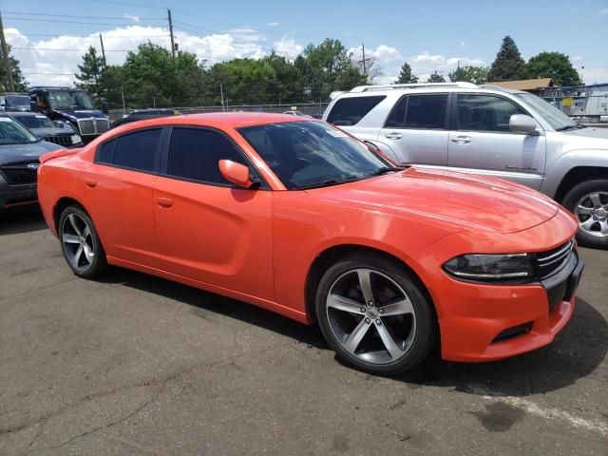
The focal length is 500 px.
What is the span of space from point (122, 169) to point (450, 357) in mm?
3117

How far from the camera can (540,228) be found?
9.41ft

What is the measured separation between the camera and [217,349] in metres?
3.43

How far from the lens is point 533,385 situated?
9.34ft

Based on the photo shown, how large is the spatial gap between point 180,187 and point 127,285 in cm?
145

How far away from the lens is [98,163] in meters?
4.61

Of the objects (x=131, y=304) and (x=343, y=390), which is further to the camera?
(x=131, y=304)

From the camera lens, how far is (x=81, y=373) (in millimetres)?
3174

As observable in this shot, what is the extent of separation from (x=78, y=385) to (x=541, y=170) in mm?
5415

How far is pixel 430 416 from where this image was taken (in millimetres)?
2602

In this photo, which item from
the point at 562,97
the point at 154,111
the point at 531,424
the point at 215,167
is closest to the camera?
the point at 531,424

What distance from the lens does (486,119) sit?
6535 mm

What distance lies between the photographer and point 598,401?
2676 mm

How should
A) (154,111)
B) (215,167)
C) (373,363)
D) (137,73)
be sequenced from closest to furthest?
(373,363) → (215,167) → (154,111) → (137,73)

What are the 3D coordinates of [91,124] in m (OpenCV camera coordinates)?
(-8.18, -3.97, 19.30)

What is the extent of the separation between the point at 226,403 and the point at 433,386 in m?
1.18

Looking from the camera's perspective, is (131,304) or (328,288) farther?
(131,304)

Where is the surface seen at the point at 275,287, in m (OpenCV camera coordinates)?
(-0.19, 0.40, 3.34)

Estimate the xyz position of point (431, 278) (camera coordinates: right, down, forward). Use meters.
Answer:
(0.67, 0.27, 2.64)

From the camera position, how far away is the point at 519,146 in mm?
6156

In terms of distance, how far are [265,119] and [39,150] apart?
18.3ft

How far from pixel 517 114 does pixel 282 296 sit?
444cm
